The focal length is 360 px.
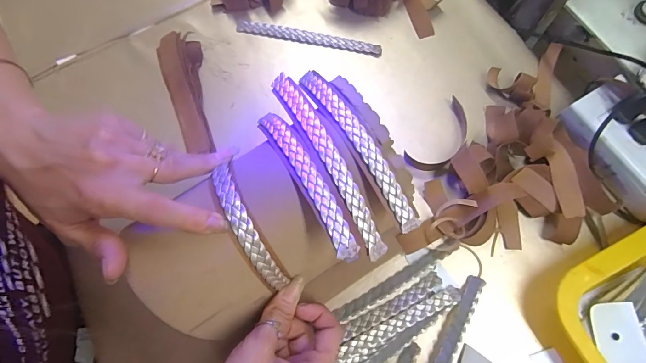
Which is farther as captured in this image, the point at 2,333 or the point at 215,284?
the point at 215,284

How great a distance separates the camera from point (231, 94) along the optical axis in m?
0.402

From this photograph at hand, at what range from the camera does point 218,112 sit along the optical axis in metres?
0.396

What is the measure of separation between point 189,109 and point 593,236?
416mm

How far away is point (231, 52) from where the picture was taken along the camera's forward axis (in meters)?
0.419

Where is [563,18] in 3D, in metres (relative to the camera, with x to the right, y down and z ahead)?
(0.257, -0.175, 0.376)

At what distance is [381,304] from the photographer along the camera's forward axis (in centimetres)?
32.6

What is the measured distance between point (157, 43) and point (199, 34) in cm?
5.0

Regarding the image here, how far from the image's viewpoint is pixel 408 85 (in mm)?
390

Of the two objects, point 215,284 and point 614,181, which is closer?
point 215,284

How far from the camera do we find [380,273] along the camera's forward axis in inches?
13.23

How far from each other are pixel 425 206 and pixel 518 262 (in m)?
0.095

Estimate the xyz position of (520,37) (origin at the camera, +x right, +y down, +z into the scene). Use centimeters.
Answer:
(22.1, -16.1, 39.5)

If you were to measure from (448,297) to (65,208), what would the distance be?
29.4 cm

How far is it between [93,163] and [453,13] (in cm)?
39.5

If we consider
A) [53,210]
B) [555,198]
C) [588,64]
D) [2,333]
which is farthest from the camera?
[588,64]

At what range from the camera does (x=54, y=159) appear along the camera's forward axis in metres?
0.231

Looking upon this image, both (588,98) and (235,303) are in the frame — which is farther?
(588,98)

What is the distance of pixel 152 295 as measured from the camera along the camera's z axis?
243mm

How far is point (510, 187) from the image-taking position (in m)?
0.326

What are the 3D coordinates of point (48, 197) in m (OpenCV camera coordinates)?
(-0.171, 0.010, 0.232)

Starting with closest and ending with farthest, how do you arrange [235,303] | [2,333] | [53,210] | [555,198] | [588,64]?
[2,333] → [53,210] → [235,303] → [555,198] → [588,64]

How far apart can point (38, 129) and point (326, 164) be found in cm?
19.2
